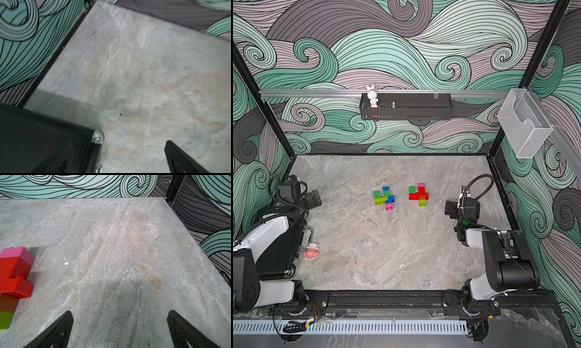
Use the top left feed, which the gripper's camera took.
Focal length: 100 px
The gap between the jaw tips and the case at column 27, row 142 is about 13 centimeters.
